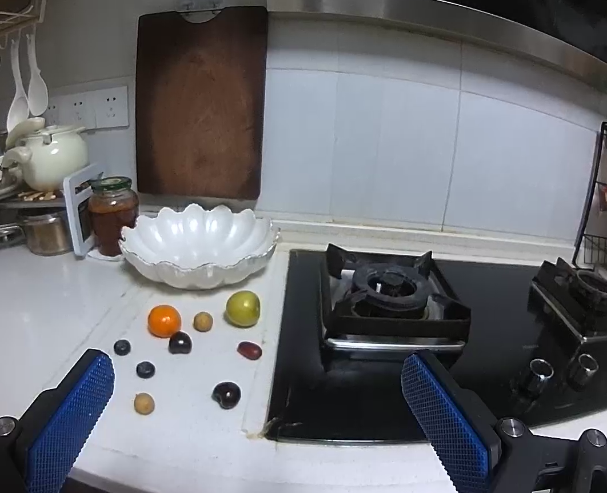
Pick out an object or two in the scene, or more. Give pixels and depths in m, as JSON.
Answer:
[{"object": "gas hob", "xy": [390, 299], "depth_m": 0.476}, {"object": "green apple", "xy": [243, 309], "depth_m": 0.454}, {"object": "dark plum", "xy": [180, 343], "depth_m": 0.400}, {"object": "white scalloped bowl", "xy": [199, 248], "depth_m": 0.678}]

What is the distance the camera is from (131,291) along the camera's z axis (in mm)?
524

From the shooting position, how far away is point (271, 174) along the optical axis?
2.352 feet

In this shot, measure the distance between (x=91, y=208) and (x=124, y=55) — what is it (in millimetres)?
345

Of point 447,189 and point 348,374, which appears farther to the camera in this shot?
point 447,189

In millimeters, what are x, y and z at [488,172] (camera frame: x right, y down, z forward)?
(419, -163, 703)

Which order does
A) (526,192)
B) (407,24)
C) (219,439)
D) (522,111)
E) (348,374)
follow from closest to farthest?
(219,439), (348,374), (407,24), (522,111), (526,192)

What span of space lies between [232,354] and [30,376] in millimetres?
266

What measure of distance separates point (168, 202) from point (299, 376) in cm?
52.3

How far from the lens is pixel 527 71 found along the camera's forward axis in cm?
60.4

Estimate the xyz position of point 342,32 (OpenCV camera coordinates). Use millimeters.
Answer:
(89, -414, 597)

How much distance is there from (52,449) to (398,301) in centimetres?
45.7

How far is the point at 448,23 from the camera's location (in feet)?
1.633

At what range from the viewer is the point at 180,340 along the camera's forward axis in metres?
0.402

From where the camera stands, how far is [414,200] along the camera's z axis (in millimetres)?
735

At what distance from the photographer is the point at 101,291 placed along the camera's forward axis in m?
0.511

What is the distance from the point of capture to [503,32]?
0.489 metres

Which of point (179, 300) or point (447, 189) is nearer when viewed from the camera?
point (179, 300)
